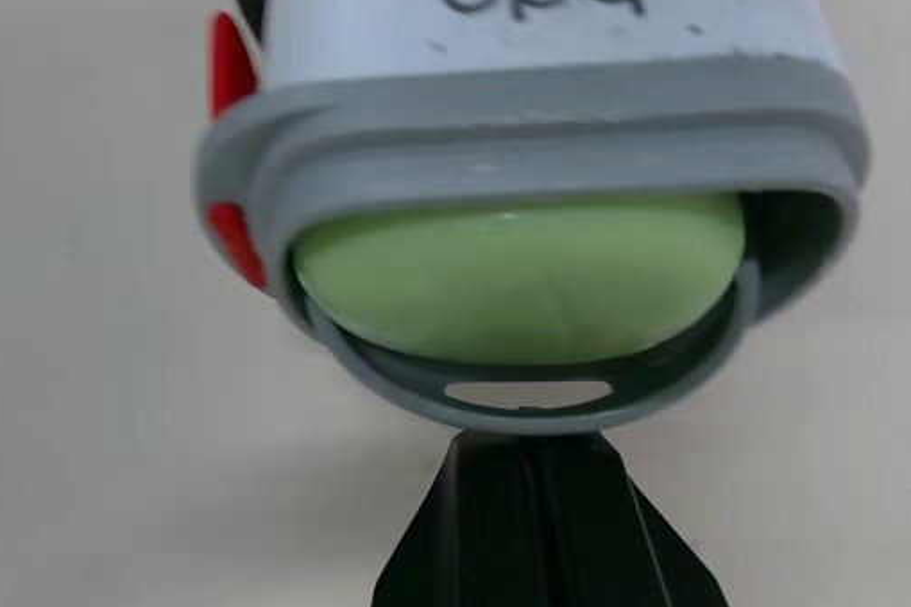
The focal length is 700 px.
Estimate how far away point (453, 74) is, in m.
0.064
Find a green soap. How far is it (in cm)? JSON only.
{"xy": [593, 278], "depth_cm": 6.8}
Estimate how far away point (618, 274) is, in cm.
6.8
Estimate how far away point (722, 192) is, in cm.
6.7
